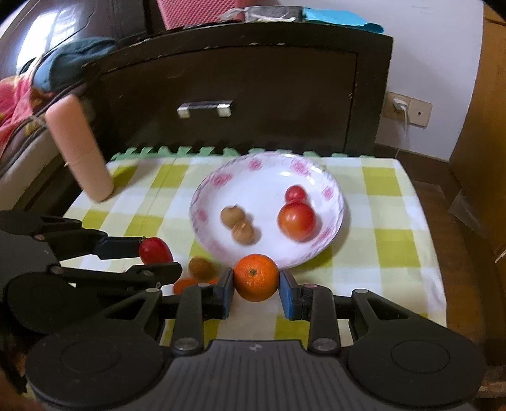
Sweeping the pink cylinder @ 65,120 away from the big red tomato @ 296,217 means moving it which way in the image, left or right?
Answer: left
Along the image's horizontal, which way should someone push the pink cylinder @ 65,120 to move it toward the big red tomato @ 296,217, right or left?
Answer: right
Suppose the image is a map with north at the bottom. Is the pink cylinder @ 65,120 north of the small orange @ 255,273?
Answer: no
